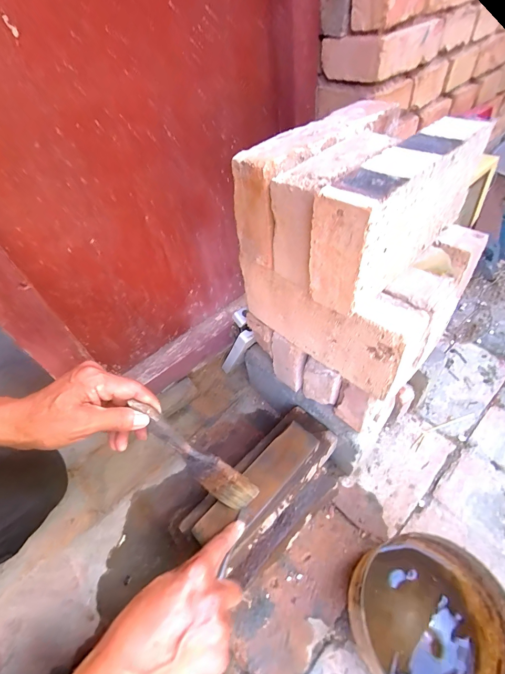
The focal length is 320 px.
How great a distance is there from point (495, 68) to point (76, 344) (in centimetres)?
98.3

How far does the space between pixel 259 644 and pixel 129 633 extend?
248 millimetres

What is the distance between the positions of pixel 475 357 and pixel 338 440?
392 millimetres

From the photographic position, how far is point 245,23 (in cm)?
45.7

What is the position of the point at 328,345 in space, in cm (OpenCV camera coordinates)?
(8.9, 1.0, 37.5)

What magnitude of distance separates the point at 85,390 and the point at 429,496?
521 millimetres

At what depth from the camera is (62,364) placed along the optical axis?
0.485m

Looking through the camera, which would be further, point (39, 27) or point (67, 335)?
point (67, 335)

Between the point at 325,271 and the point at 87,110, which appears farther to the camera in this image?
the point at 87,110

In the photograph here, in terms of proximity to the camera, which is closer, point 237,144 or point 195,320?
point 237,144

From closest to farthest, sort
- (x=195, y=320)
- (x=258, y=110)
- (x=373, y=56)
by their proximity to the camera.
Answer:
(x=373, y=56), (x=258, y=110), (x=195, y=320)

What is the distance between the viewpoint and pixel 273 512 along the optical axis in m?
0.426

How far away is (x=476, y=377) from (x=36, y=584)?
83.5 cm

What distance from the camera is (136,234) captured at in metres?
0.528

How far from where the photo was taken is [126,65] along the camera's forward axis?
1.338 feet

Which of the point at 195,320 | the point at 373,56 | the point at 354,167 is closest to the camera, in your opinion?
the point at 354,167

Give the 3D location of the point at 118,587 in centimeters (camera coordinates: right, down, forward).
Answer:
(-19.7, 36.9, 47.6)

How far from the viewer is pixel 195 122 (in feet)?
1.652

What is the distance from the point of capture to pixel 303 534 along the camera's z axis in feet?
1.617

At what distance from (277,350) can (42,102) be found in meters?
0.422

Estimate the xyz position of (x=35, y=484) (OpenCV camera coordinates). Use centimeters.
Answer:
(-28.2, 19.2, 42.0)

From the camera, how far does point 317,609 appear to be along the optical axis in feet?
1.419

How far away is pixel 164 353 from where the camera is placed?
0.664 metres
